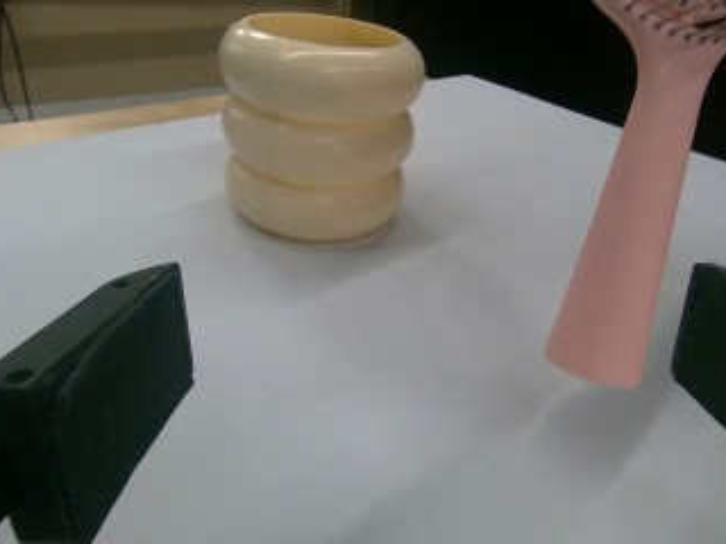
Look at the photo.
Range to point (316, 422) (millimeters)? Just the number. 178
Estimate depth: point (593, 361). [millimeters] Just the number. 158
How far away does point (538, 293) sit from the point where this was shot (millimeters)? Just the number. 255
